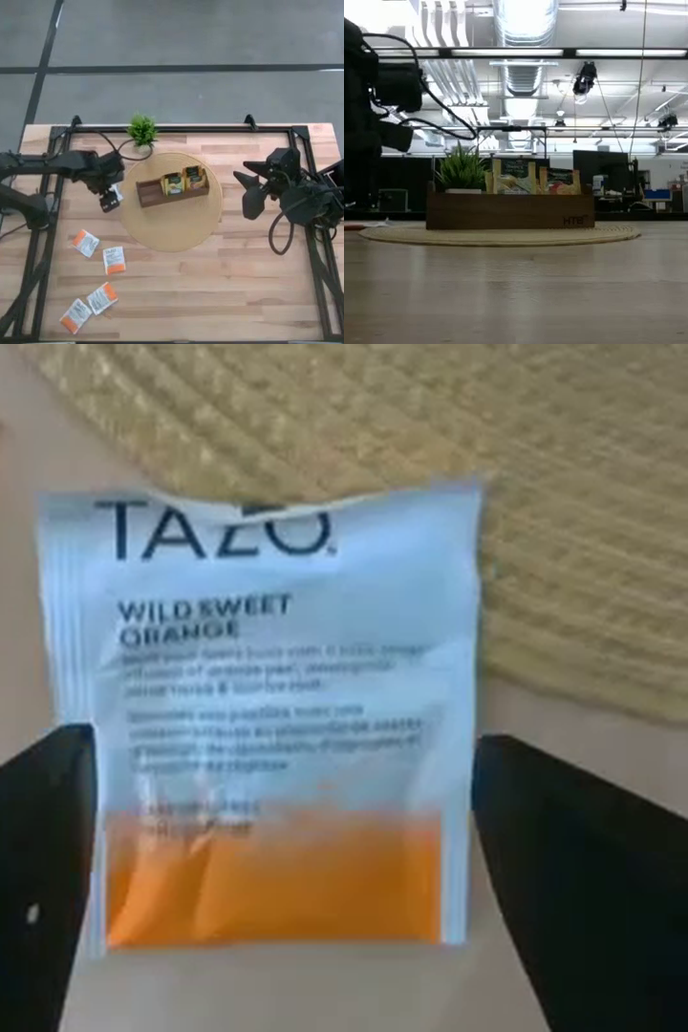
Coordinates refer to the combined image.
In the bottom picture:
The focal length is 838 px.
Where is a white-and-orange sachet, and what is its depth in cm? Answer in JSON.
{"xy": [262, 719], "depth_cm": 13.0}
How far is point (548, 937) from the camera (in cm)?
8.8
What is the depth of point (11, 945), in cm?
7.4
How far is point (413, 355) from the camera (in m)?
0.123
